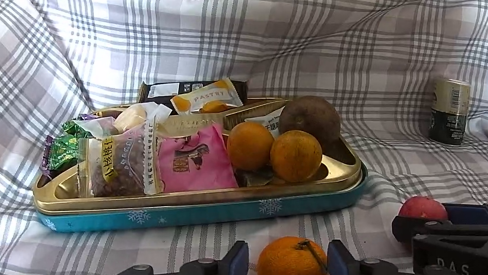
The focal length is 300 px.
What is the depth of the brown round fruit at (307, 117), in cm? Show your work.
Physical size ≈ 5.7 cm
Edges: (283, 108), (340, 130)
Size in the image = √((340 − 283)² + (130 − 108)²) = 61 px
Depth = focal length × physical size ÷ size in the image = 300 × 5.7 ÷ 61 = 28.0 cm
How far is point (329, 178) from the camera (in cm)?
23.0
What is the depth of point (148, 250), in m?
0.20
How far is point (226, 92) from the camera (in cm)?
34.1
